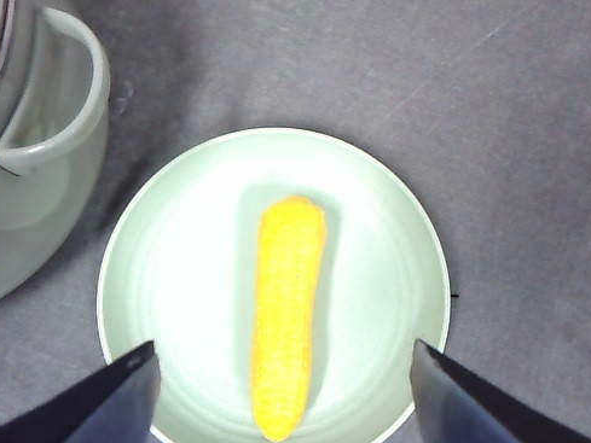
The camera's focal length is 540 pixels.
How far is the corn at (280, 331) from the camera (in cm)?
29.9
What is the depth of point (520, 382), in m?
0.325
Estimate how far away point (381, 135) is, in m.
0.357
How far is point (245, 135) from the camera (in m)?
0.330
